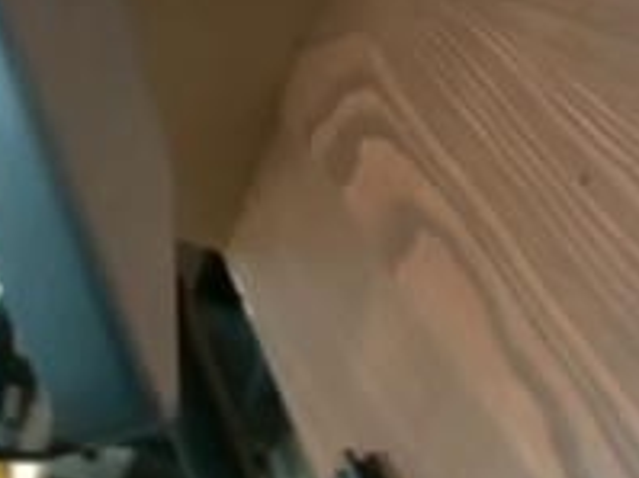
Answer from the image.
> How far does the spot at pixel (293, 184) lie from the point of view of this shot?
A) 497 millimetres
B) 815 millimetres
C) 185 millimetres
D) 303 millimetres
B
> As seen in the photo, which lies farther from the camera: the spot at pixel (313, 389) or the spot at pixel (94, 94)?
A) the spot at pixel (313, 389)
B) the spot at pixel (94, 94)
A
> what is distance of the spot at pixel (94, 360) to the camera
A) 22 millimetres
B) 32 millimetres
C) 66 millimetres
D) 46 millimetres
C
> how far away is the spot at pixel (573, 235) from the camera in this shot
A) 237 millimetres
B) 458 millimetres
B
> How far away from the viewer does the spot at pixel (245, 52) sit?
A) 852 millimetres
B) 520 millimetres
A
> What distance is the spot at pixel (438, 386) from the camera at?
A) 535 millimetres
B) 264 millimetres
A
